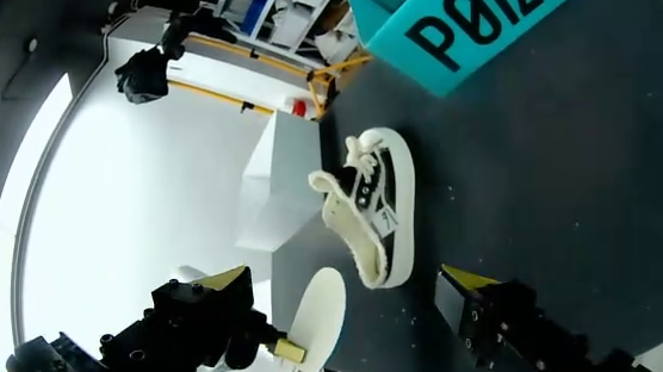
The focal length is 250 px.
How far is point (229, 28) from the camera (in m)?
1.92
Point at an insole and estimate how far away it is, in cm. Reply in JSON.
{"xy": [309, 341], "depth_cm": 28.1}
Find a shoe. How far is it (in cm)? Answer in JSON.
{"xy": [377, 204], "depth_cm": 34.4}
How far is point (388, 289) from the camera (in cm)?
36.9
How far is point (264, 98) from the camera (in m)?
2.35
